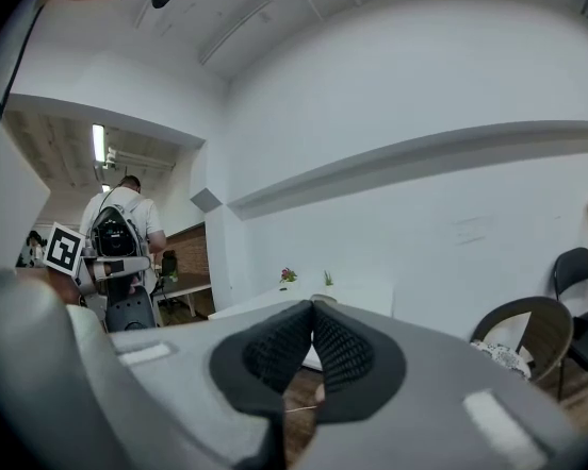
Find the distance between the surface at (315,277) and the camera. I'd estimate 109.1 cm.
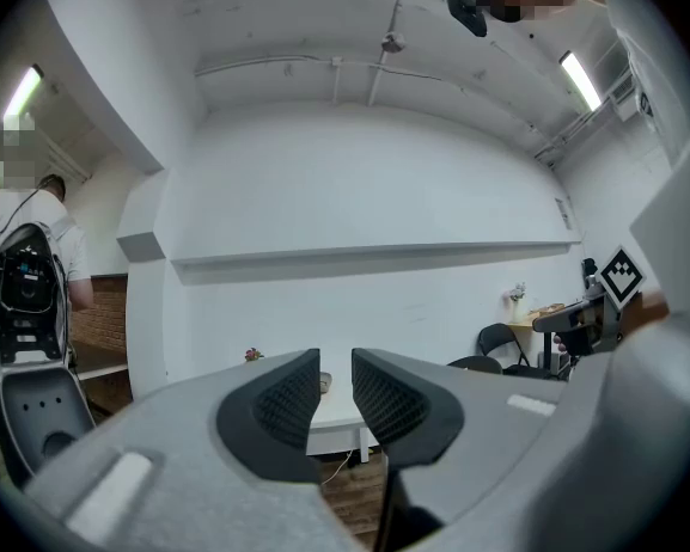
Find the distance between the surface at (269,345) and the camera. I'd estimate 109.7 cm.
